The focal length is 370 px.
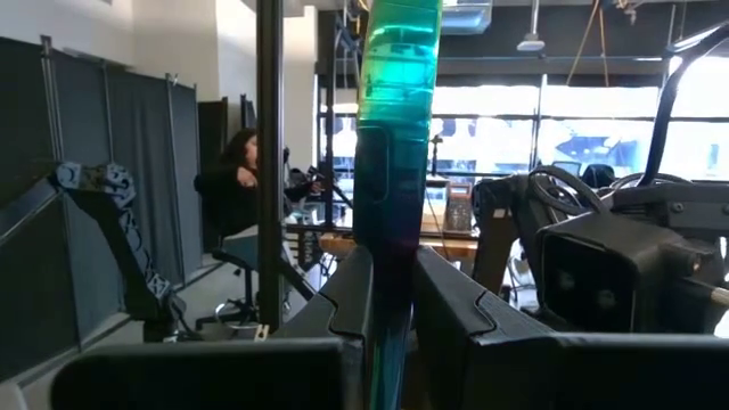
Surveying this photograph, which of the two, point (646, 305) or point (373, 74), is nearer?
point (373, 74)

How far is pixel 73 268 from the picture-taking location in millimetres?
2374

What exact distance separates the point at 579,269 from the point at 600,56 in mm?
4900

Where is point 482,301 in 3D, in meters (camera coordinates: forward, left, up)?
(0.073, -0.023, -0.019)

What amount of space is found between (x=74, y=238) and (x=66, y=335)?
0.611 metres

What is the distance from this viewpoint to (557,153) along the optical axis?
4293mm

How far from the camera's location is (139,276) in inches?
27.34

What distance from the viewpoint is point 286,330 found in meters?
0.062

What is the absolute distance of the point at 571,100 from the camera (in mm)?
4171

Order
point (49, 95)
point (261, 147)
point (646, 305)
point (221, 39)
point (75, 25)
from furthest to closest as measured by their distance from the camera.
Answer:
point (221, 39)
point (75, 25)
point (49, 95)
point (261, 147)
point (646, 305)

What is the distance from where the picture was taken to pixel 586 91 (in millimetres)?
4139

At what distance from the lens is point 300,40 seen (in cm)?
417.7

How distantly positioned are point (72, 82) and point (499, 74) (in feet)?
12.877

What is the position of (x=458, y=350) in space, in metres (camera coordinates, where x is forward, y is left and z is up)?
(0.069, -0.018, -0.028)

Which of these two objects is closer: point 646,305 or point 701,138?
point 646,305

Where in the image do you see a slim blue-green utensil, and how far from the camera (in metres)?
(395, 103), 0.098 metres

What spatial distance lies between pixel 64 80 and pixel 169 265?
1610 mm

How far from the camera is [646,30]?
12.815 feet
